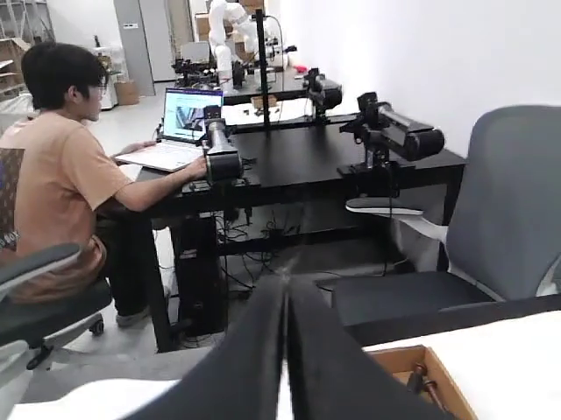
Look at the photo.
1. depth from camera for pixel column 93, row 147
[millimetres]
~1286 mm
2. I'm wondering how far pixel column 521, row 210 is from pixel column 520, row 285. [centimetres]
~18.5 cm
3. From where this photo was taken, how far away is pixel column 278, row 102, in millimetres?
~2717 mm
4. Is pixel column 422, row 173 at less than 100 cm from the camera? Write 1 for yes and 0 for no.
0
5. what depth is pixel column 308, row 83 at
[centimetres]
~226.7 cm
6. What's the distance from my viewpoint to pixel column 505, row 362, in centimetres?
~64.7 cm
